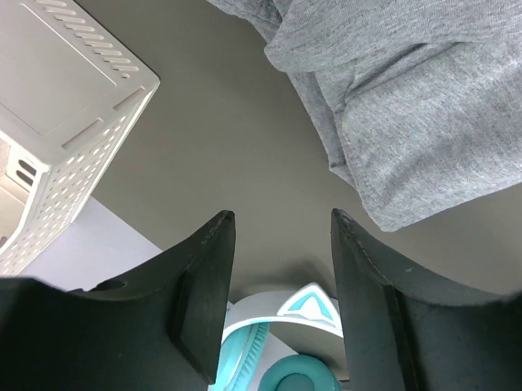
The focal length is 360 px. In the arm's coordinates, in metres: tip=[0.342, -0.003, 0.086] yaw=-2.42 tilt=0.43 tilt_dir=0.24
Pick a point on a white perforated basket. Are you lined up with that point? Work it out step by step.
White perforated basket: at (66, 91)
Going straight down, the gripper lands at: (325, 140)
Gap right in the picture ~ -0.122 m
Gap up in the picture ~ 0.030 m
Picture right, in the arm's axes = (cos(yaw), sin(yaw)) = (cos(-2.42), sin(-2.42)) = (-0.751, -0.661)
Picture up, in the arm's axes = (-sin(yaw), cos(yaw)) = (0.661, -0.751)
Move = gap right * picture right + gap up * picture up = -0.122 * (-0.751, -0.661) + 0.030 * (0.661, -0.751) = (0.111, 0.058) m
Goal = tip + move = (0.342, -0.003) + (0.111, 0.058) = (0.453, 0.055) m
Length of the move = sqrt(0.111**2 + 0.058**2) = 0.125 m
Lined up (within 0.02 m)? 0.125 >= 0.02, so no
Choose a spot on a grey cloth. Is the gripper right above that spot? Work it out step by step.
Grey cloth: at (423, 59)
Going straight down, the gripper lands at: (325, 140)
Gap right in the picture ~ 0.040 m
Gap up in the picture ~ 0.053 m
Picture right, in the arm's axes = (cos(yaw), sin(yaw)) = (cos(-2.42), sin(-2.42)) = (-0.751, -0.661)
Picture up, in the arm's axes = (-sin(yaw), cos(yaw)) = (0.661, -0.751)
Move = gap right * picture right + gap up * picture up = 0.040 * (-0.751, -0.661) + 0.053 * (0.661, -0.751) = (0.005, -0.066) m
Goal = tip + move = (0.342, -0.003) + (0.005, -0.066) = (0.347, -0.069) m
Length of the move = sqrt(0.005**2 + (-0.066)**2) = 0.066 m
Lined up (within 0.02 m)? 0.066 >= 0.02, so no
